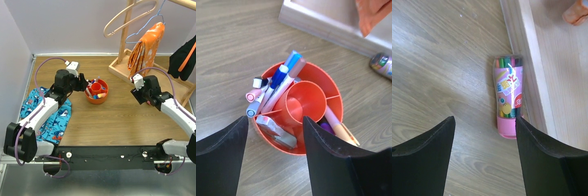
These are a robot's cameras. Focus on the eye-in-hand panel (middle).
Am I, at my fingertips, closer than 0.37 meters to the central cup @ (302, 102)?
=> Yes.
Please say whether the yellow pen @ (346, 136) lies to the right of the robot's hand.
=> Yes.
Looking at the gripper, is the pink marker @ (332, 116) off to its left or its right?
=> With respect to the fingers, the pink marker @ (332, 116) is located on the right.
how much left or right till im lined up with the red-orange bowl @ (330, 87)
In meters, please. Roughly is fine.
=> The side-to-side move that centers the gripper on the red-orange bowl @ (330, 87) is 0.09 meters to the right.
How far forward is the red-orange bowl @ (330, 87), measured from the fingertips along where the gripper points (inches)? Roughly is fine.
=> The remaining forward travel before the fingers are even with the red-orange bowl @ (330, 87) is 5 inches.
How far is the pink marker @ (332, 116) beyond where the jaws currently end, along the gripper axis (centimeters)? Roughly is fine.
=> Ignoring sideways offset, the pink marker @ (332, 116) is ahead of the fingertips along the gripper's axis by 6 centimeters.
